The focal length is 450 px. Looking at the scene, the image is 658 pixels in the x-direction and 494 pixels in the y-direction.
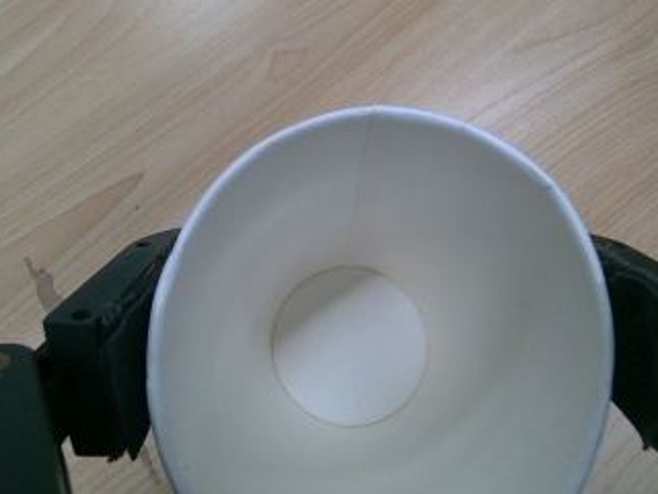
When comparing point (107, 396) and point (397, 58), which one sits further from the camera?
point (397, 58)

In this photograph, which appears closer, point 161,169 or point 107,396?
point 107,396

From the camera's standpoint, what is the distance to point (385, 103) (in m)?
0.179

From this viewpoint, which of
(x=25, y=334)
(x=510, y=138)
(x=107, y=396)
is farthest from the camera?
(x=510, y=138)

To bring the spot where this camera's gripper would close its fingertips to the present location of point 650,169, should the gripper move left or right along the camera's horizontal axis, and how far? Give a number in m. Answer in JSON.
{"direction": "right", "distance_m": 0.116}

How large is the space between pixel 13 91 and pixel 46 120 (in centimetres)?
2.1

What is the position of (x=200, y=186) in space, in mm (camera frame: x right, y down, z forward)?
(-49, -23, 170)

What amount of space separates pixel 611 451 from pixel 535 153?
4.27 inches

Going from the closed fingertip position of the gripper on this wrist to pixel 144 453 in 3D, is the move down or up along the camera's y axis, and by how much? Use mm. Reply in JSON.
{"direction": "down", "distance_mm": 67}

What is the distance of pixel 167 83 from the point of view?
18.1 centimetres

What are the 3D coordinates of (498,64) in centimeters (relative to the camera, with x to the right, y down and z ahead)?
(7.0, -7.5, 18.4)

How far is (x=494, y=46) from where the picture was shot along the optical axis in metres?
0.186

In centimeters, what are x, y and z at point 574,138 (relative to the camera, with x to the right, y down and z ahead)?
(9.7, -4.3, 17.6)

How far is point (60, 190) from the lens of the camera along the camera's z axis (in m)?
0.170

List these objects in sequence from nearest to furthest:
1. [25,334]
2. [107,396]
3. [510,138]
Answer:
[107,396] → [25,334] → [510,138]

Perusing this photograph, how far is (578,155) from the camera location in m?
0.174

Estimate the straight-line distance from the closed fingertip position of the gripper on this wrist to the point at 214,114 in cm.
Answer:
10.2

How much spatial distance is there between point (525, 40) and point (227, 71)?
12.5 centimetres

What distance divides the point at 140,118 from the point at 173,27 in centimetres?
4.4

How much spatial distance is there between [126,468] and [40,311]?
0.063 meters

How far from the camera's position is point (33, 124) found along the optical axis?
6.95 inches

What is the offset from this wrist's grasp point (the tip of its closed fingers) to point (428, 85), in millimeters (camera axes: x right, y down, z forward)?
(32, -68, 70)

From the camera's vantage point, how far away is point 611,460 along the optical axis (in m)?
0.147

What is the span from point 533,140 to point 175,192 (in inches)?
5.53

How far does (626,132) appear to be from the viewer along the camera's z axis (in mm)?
177

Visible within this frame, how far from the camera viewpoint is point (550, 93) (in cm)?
18.1
